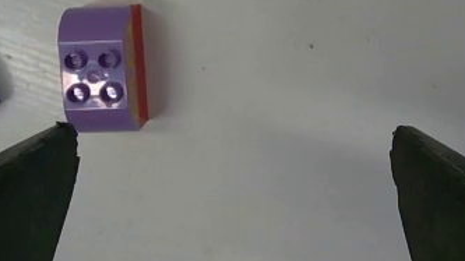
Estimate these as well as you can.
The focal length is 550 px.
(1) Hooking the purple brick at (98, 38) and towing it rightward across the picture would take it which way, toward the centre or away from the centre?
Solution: toward the centre
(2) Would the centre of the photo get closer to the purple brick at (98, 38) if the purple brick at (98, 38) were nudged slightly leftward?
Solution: no
